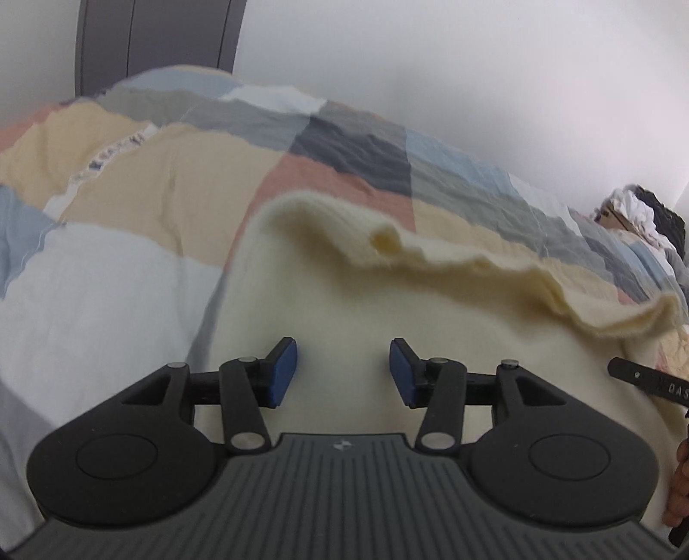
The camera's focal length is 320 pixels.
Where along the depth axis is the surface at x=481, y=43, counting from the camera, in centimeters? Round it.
87 centimeters

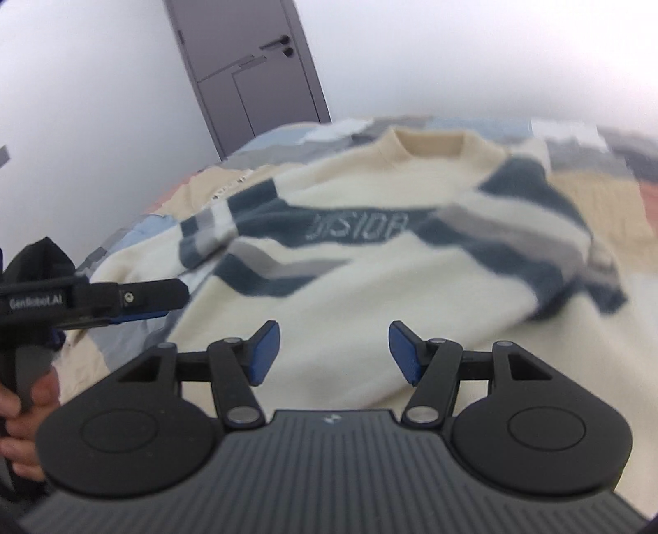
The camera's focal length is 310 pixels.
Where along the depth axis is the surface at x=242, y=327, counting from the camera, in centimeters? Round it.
30 centimeters

